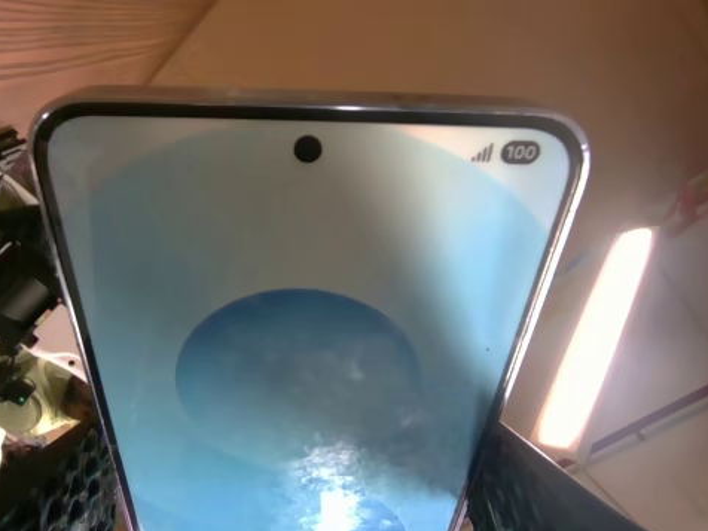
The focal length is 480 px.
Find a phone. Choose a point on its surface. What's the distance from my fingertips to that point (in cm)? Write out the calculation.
Where the fingertips would meet: pixel (290, 439), depth ≈ 9.5 cm
Phone: pixel (305, 237), depth ≈ 7.2 cm
Ahead = object depth − fingertip depth = 7.2 − 9.5 = -2.3 cm
Right of the fingertips ≈ 0.2 cm
Down from the fingertips ≈ -3.8 cm
Straight-line distance = √(ahead² + right² + down²) = √((-2.3)² + 0.2² + (-3.8)²) = 4.4 cm
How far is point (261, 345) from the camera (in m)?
0.080
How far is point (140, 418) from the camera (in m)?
0.088
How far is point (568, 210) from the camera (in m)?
0.069
